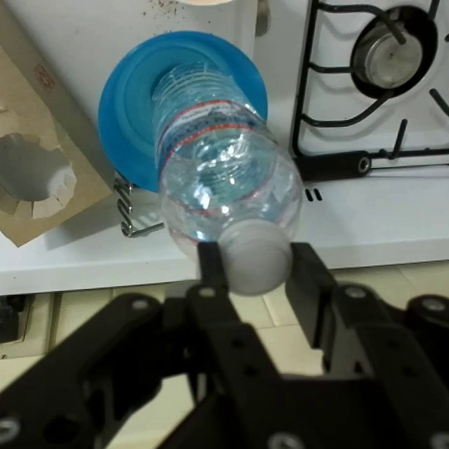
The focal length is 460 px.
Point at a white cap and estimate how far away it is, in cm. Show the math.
Pixel: (253, 242)
Edges: (249, 220), (265, 292)
Span in pixels = sqrt((265 - 249)^2 + (292 - 220)^2) = 74 px
Real span: about 2.6 cm
Depth = focal length * real span / span in pixels = 460 * 2.6 / 74 = 16.2 cm
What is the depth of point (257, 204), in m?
0.175
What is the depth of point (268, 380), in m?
0.085
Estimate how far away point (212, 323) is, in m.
0.109
